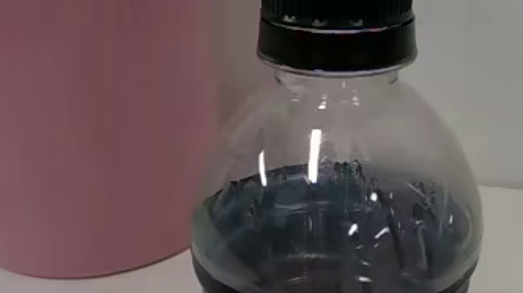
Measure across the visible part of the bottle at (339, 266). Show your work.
Actual size ~ 6.0 cm
Edge pixels: (193, 243), (467, 286)
Apparent size = sqrt((467 - 193)**2 + (286 - 243)**2) = 277 px
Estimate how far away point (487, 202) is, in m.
0.398
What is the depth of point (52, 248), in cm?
31.5
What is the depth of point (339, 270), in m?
0.119
